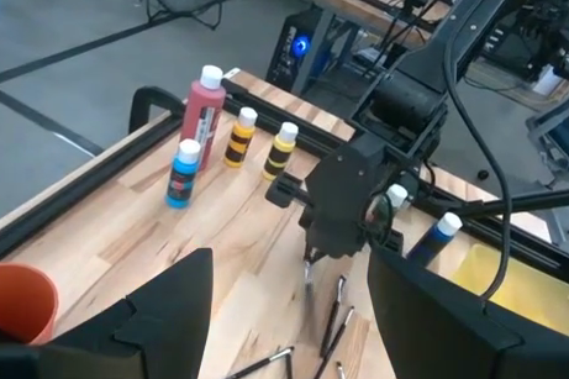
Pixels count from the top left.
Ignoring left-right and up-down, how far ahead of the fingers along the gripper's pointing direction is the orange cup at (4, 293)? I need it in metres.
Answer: 0.177 metres forward.
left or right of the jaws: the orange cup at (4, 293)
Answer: My answer: left.
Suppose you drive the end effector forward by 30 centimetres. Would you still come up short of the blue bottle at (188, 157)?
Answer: Yes.
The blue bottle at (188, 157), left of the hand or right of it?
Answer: Easy: left.
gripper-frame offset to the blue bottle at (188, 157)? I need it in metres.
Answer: It's 0.107 metres left, 0.078 metres down and 0.399 metres forward.
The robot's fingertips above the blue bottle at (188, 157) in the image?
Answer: No.
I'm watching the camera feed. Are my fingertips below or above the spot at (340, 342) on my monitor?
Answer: In the picture, the fingertips are above the spot at (340, 342).
